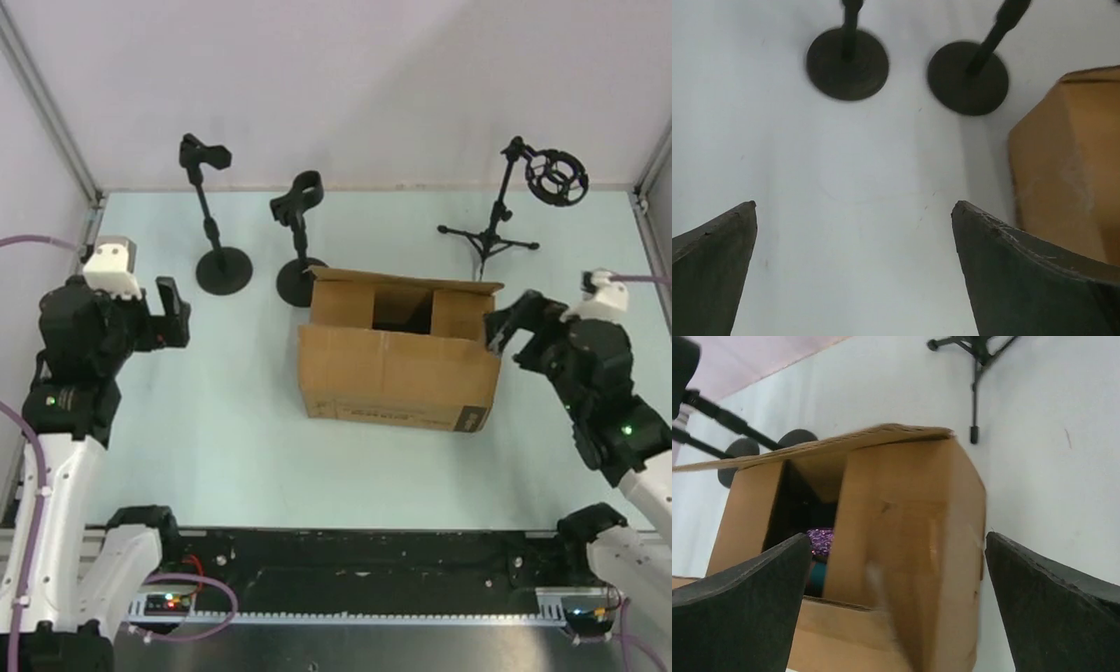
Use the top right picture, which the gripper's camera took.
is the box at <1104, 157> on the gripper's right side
yep

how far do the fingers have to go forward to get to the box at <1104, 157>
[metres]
roughly 0.108 metres

